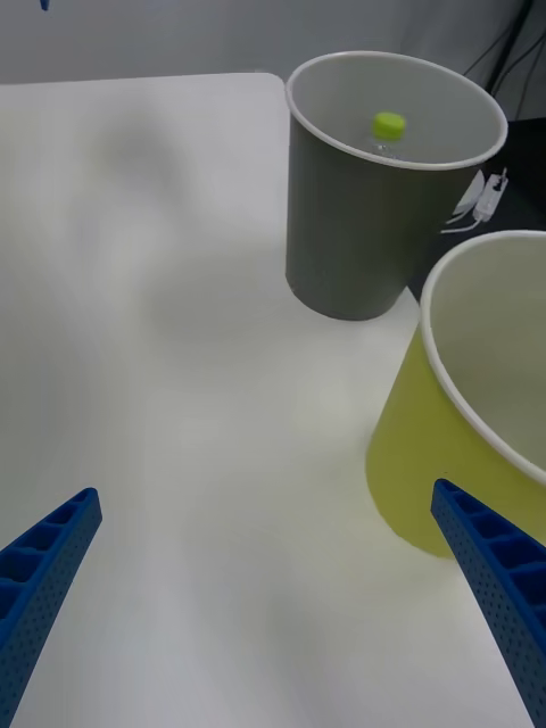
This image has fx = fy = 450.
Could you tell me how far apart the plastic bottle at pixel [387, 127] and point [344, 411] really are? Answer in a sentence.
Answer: It comes to 28.8 centimetres.
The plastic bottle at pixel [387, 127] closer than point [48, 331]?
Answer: Yes
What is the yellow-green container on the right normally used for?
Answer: It looks like an open bin, normally used for holding trash or other items.
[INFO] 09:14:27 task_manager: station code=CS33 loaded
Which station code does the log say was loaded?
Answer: CS33
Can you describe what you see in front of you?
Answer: I see a white table with a dark grey bin holding a bottle with a lime-green cap, a yellow-green bin to the right, and two blue gripper fingers at the edges.
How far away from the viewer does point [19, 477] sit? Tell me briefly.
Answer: 41.9 centimetres or so.
